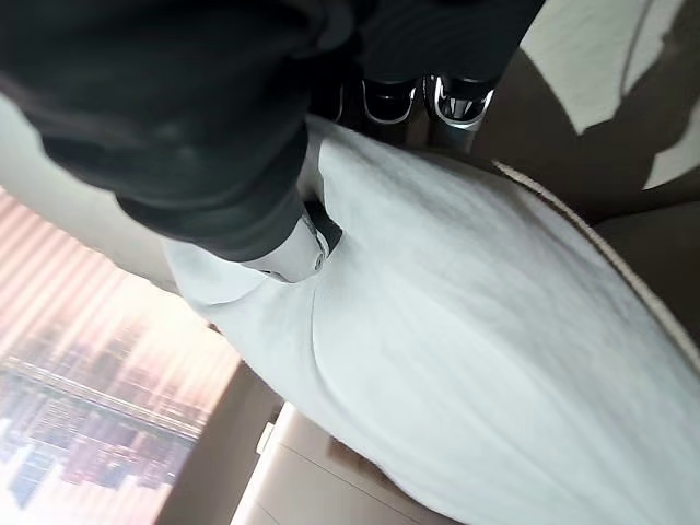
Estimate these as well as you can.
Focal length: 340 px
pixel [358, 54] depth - 0.09 m.
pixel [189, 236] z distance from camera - 0.08 m.
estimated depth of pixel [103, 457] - 1.46 m.
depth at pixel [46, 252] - 1.40 m.
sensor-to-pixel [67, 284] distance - 1.44 m.
